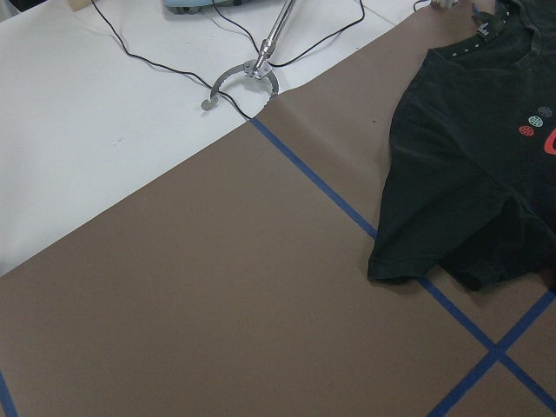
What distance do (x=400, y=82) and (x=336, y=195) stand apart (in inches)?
8.43

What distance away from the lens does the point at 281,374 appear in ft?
1.294

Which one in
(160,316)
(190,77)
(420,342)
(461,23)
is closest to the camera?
(420,342)

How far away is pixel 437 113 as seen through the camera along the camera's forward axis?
534 millimetres

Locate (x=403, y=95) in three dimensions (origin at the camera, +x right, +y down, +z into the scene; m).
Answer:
(0.173, -0.160, 0.559)

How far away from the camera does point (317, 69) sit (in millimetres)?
757

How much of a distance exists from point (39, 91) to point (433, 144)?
71.5 cm

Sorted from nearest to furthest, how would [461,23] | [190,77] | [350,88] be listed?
1. [350,88]
2. [461,23]
3. [190,77]

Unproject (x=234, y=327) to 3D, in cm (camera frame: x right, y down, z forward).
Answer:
(-4.5, 12.2, 42.0)

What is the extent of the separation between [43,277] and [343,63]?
1.613 feet

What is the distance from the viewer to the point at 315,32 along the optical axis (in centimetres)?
80.7

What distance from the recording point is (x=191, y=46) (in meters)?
0.808

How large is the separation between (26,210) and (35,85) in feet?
0.955

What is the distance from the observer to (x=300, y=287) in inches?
17.21

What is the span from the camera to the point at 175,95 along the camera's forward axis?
741 millimetres

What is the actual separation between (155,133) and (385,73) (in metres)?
0.388

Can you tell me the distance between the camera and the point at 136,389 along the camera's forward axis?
0.397m

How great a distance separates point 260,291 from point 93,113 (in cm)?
50.3

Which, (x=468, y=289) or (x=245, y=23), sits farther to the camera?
(x=245, y=23)

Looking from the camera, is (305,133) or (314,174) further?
(305,133)

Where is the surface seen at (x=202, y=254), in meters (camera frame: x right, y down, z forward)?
(-0.087, 0.050, 0.465)

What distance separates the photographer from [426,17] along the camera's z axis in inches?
25.21

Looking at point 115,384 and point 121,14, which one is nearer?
point 115,384
